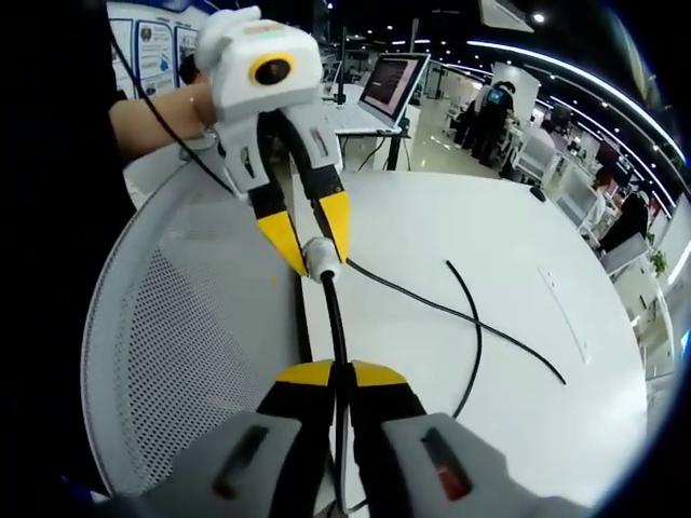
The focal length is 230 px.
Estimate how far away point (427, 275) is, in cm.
40.1
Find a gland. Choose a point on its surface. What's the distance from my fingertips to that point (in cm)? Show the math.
Where the fingertips would meet: at (351, 367), depth ~ 12.5 cm
Gland: at (321, 259), depth ~ 14.0 cm
Ahead = object depth - fingertip depth = 14.0 - 12.5 = 1.5 cm
Right of the fingertips ~ -1.9 cm
Down from the fingertips ~ -6.4 cm
Distance = sqrt(ahead**2 + right**2 + down**2) = sqrt(1.5**2 + (-1.9)**2 + (-6.4)**2) = 6.8 cm
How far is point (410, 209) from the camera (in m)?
0.536
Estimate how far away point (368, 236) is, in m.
0.458
